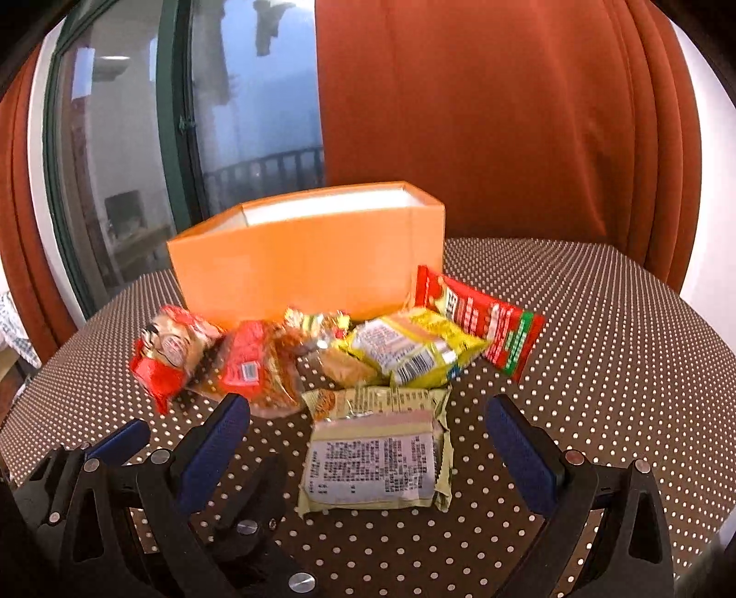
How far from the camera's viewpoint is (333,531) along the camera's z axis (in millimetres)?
122

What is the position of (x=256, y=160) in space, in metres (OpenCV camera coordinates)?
(-0.270, -0.382, 0.585)

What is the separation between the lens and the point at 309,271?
0.27 meters

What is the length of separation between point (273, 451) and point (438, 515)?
0.377 feet

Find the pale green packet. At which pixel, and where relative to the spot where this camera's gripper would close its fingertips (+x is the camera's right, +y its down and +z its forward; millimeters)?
[375,456], offset (4, 44, 19)

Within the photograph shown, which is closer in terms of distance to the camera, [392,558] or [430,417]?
[392,558]

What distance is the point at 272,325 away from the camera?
9.82 inches

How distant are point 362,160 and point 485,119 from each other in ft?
0.78

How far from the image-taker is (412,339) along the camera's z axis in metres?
0.22

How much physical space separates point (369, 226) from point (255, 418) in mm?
190

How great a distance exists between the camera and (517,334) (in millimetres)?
194

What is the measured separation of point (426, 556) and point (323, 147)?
54.0 centimetres

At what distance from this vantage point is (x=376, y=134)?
0.41m

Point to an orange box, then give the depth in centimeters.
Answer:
[304,272], 27.2 centimeters

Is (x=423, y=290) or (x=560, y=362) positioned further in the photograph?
(x=423, y=290)

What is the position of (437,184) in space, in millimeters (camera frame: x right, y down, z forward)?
(128, -235, 461)

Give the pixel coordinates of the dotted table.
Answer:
(598, 322)

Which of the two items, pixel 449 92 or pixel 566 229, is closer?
pixel 449 92

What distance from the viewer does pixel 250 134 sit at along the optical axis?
54.7cm

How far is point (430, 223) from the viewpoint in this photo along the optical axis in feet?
0.83
